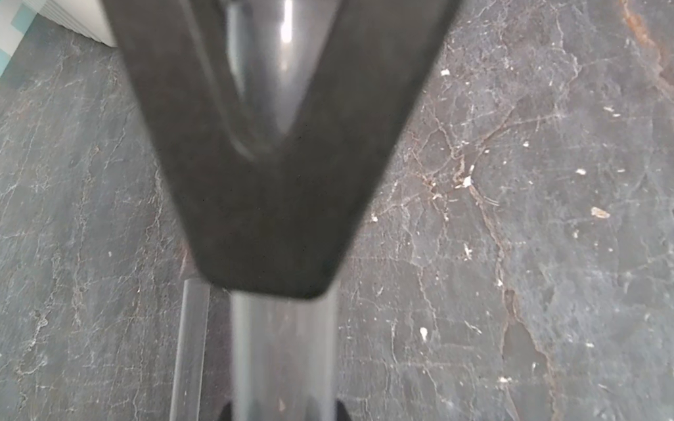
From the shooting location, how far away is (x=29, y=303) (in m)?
0.29

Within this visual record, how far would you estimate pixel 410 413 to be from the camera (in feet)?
0.65

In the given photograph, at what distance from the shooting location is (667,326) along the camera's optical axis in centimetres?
18.4

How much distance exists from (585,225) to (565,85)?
0.07 meters

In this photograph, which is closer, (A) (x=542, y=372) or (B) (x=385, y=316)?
(A) (x=542, y=372)

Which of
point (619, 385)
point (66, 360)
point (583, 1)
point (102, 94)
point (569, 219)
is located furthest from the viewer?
point (102, 94)

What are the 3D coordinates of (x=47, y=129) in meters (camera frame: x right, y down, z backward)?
(-0.263, -0.069, -0.366)

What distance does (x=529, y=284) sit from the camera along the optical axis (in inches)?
7.96

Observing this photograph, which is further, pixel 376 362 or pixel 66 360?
pixel 66 360

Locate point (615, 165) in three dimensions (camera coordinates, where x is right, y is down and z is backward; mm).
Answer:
(119, -19, -208)

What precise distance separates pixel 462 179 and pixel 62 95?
0.36 metres

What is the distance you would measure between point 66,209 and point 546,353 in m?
0.32

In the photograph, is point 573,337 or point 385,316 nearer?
point 573,337

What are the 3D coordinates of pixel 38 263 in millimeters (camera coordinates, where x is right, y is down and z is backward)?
(-224, 37, -307)

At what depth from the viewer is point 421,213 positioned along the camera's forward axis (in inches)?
8.97

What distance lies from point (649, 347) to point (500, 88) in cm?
12.4

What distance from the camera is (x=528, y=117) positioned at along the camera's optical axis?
0.23 metres

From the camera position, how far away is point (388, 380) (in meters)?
0.21

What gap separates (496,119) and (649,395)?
123 mm

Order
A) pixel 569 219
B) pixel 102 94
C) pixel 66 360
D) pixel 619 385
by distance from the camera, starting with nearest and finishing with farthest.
pixel 619 385 < pixel 569 219 < pixel 66 360 < pixel 102 94

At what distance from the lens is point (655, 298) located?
187 mm

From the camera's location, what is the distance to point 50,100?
1.246 feet

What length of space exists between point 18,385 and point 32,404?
0.067 ft
